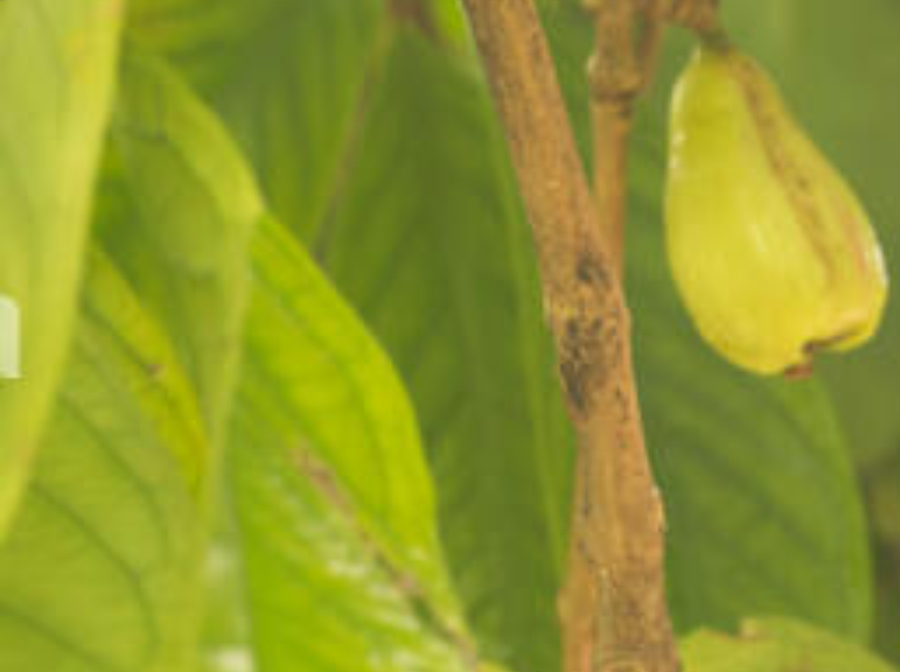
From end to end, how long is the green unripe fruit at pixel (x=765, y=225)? It comes to about 4.5 centimeters.
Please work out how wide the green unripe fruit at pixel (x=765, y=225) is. Looks like 2.6 centimeters.
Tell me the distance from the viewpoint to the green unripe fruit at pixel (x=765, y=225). Looks like 49.4 centimeters.
